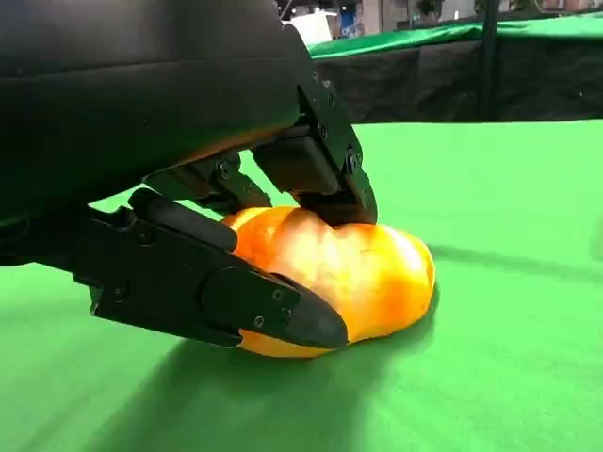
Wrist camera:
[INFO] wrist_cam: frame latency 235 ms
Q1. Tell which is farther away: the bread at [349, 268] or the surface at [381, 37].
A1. the surface at [381, 37]

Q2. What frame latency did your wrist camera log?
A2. The logged frame latency was 235 ms.

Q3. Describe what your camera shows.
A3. A black robotic hand has its fingers around a rounded, glossy orange-yellow object on a bright green surface, with a dark barrier behind it.

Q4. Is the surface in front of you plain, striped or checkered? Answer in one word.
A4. Plain

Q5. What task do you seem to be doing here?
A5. Grasping a rounded orange object

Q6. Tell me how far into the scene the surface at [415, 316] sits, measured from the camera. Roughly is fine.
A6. 6 in

